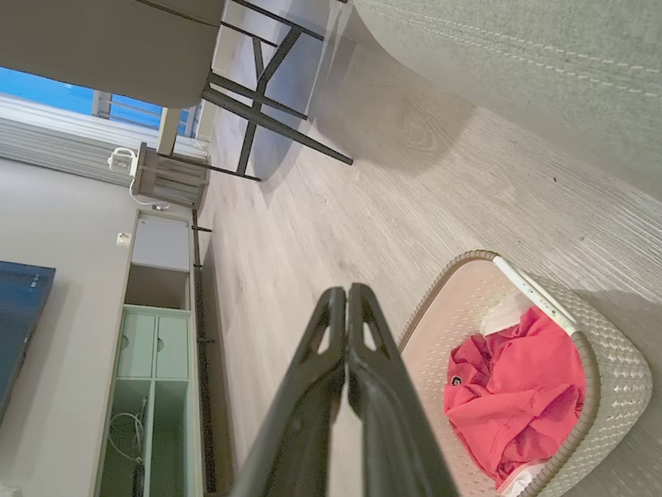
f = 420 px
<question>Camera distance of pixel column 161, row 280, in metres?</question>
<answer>Approximately 2.411 m.</answer>
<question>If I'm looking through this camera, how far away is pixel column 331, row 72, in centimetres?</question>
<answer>135.8 cm.</answer>
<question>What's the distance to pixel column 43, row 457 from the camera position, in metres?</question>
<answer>The depth is 1.643 m.</answer>
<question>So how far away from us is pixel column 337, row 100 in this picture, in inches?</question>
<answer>Roughly 50.5 in from the viewpoint.</answer>
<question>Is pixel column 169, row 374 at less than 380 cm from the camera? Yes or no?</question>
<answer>Yes.</answer>
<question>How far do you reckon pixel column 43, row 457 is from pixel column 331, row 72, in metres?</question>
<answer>The distance is about 1.807 m.</answer>
